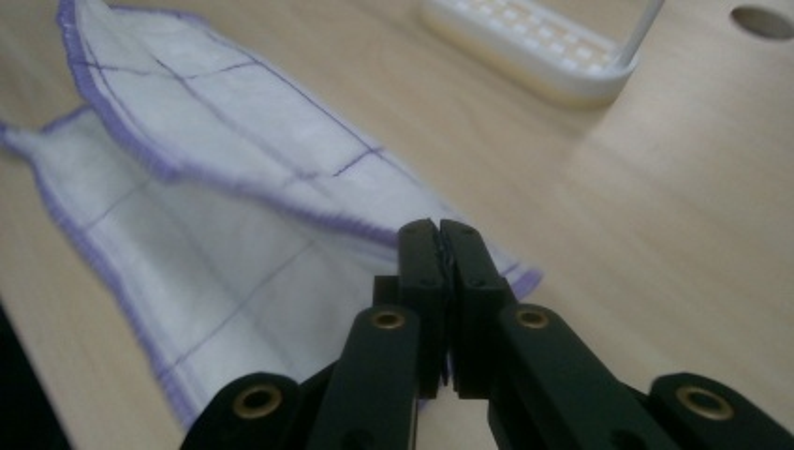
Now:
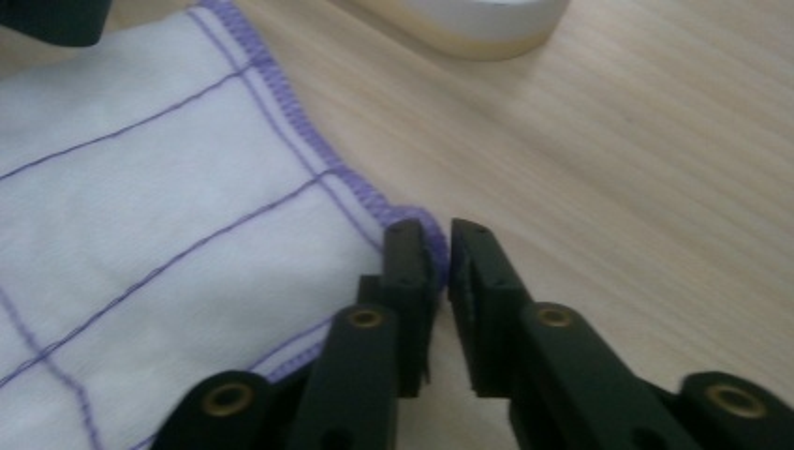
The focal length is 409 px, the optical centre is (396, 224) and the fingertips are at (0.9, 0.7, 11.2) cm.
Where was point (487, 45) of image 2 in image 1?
[580, 100]
